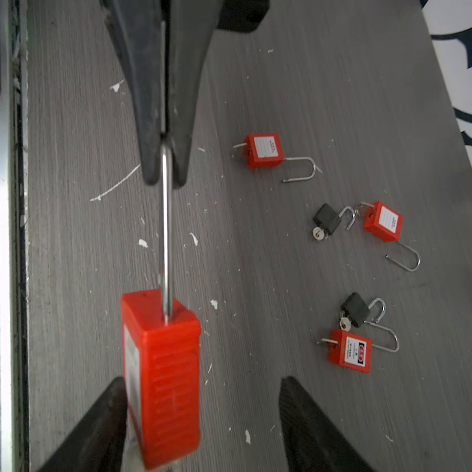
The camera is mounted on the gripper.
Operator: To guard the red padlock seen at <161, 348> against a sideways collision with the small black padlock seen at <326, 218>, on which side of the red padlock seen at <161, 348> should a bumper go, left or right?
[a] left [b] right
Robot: [b]
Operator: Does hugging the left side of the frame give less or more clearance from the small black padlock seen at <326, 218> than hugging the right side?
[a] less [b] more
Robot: [b]
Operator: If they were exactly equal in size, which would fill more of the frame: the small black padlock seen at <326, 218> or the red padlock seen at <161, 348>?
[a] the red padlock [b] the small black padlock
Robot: [a]
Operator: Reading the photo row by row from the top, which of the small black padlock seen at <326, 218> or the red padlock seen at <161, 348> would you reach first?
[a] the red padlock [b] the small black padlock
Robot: [b]
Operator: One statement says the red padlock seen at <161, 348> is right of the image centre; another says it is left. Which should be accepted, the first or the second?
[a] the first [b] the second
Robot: [b]
